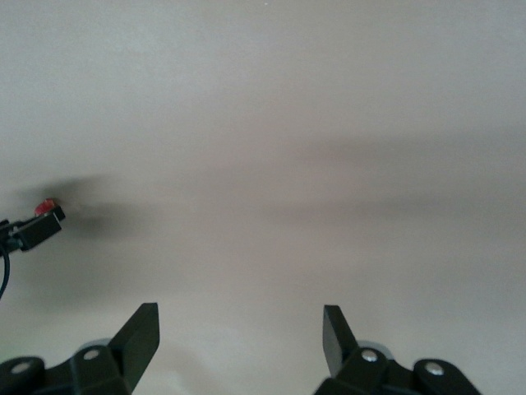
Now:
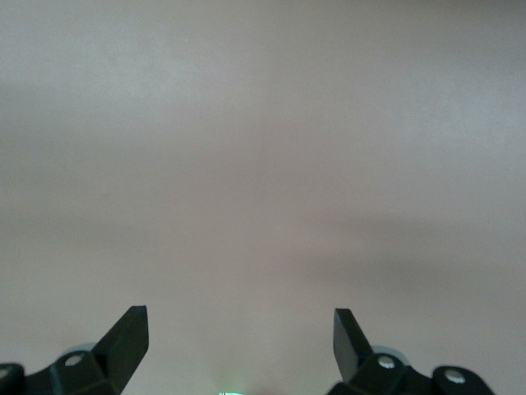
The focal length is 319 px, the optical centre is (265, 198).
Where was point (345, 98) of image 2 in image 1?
[487, 38]
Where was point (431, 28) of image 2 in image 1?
out of view
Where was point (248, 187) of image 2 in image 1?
[365, 176]
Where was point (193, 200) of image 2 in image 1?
[300, 202]
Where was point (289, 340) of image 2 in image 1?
[426, 336]
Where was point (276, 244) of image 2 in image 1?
[404, 236]
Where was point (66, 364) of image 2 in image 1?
on the gripper
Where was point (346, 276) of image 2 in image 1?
[492, 258]
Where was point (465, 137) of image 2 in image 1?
out of view
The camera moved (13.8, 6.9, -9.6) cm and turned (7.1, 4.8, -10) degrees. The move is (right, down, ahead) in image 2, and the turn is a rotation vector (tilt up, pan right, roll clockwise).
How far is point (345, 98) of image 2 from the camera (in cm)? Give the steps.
Same point in image 1: (487, 38)
Lens distortion: small
Corrected for the turn = (487, 38) rotated by (-7.1, -4.8, 10) degrees = (459, 126)
Shift in x = 459 − 345 = 114 px
Pixels from centre = 459 − 265 = 194 px
Depth = (focal length × move right − pixels from centre × move ahead) / shift = (319 × 13.8 − 194 × (-9.6)) / 114 = (4402.2 − (-1862.4)) / 114 = 6264.6 / 114 = 55.0 cm
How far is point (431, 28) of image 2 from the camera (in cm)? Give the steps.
Same point in image 1: out of view, so can't triangulate
Estimated depth ≈ 51.3 cm
